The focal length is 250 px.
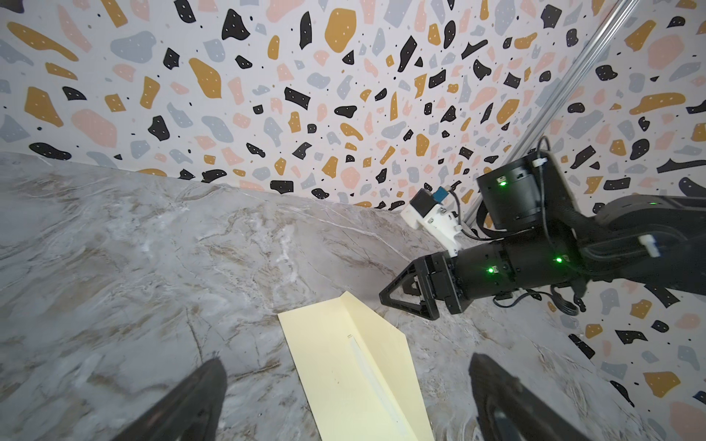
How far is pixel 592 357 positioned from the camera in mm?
596

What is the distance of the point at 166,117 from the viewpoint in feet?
1.492

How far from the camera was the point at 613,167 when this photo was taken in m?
0.589

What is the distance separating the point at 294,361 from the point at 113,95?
50.1cm

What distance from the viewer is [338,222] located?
1.923 ft

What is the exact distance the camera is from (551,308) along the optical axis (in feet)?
2.204

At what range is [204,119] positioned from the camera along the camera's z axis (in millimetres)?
476

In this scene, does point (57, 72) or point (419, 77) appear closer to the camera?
point (57, 72)

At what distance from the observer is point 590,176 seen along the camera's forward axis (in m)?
0.624

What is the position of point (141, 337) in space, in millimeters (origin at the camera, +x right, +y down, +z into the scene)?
(-235, 112, 280)

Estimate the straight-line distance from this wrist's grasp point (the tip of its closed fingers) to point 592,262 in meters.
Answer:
0.247

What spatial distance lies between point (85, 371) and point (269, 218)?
1.062 feet

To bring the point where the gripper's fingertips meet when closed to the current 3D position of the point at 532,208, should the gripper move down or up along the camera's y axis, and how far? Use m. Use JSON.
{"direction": "up", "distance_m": 0.072}

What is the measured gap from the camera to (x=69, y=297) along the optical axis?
11.17 inches

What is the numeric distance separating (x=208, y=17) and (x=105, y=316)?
42.6 centimetres

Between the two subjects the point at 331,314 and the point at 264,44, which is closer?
the point at 331,314

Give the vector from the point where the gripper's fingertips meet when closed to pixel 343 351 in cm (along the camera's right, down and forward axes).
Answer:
(-0.6, 10.9, 26.0)

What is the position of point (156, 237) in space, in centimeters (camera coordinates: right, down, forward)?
(-29.7, 0.7, 38.2)

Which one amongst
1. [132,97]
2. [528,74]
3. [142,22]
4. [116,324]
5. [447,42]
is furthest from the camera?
[528,74]

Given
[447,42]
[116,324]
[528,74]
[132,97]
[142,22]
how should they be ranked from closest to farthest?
[116,324]
[142,22]
[132,97]
[447,42]
[528,74]

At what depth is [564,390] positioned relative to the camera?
454mm

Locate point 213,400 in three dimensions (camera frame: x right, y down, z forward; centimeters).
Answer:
(-4.7, 5.5, 8.6)

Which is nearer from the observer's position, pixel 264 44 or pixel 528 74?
pixel 264 44

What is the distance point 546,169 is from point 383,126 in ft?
1.386

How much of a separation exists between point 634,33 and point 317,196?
82.1 cm

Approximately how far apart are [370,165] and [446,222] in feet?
1.214

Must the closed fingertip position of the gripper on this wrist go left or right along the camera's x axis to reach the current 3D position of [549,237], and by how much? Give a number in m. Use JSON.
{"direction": "right", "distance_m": 0.197}
